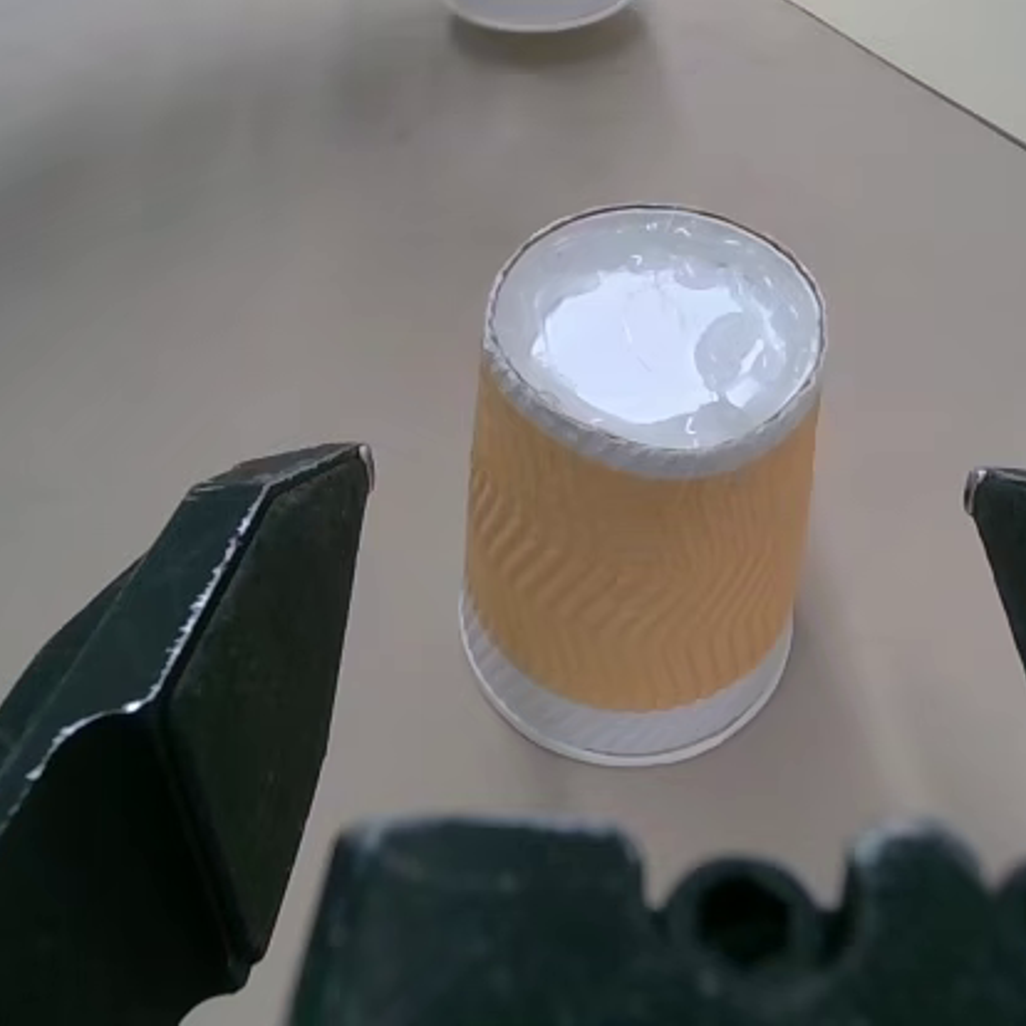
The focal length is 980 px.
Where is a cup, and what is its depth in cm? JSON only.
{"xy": [643, 467], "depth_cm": 14.3}
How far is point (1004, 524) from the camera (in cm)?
9.7
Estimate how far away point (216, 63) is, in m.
0.366
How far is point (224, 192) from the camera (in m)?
0.316
